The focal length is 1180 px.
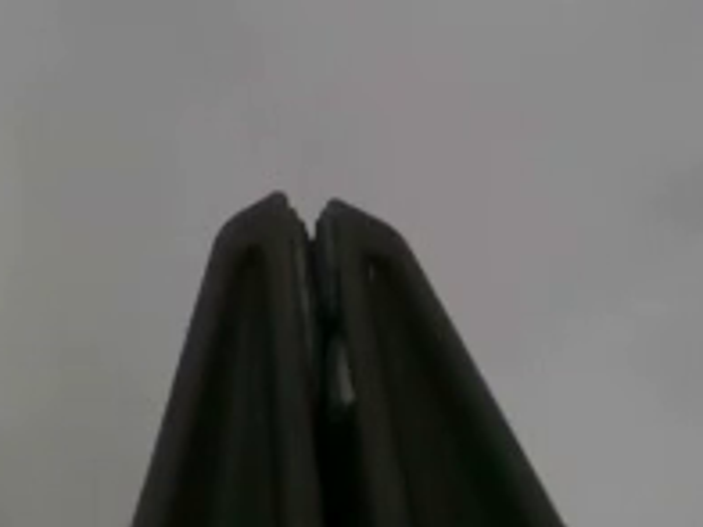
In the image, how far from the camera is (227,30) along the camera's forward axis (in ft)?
1.052

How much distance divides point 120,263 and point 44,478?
15.9 centimetres

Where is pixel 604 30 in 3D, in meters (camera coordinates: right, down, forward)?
(0.059, -0.055, 0.285)

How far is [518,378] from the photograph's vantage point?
0.373 m

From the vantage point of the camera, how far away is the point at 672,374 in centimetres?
35.2

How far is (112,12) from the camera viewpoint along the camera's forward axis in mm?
330

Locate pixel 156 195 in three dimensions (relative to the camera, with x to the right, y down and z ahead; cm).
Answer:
(-6.3, -2.2, 37.3)

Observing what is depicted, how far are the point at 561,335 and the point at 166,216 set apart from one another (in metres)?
0.129

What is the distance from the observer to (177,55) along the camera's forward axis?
33.2 centimetres

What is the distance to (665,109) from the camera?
0.294m

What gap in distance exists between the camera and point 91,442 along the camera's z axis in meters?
0.481

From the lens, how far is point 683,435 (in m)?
0.367

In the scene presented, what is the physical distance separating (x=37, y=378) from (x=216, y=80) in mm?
184

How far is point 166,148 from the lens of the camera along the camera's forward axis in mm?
358

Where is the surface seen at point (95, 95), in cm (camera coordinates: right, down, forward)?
(-7.9, -5.1, 35.3)
